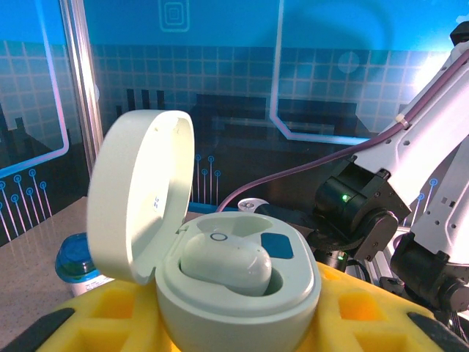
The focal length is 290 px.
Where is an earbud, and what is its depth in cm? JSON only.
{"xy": [230, 260], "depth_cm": 6.9}
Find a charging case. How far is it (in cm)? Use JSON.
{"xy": [139, 234], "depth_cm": 8.4}
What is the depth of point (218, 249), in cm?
7.2
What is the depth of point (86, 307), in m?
0.07
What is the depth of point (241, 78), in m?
0.67
